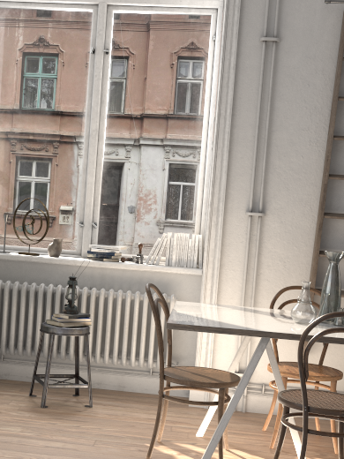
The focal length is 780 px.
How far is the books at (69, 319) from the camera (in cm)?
530.3
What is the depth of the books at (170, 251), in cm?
574.8
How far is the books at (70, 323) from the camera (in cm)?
530.4
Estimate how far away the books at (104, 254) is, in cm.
579.8
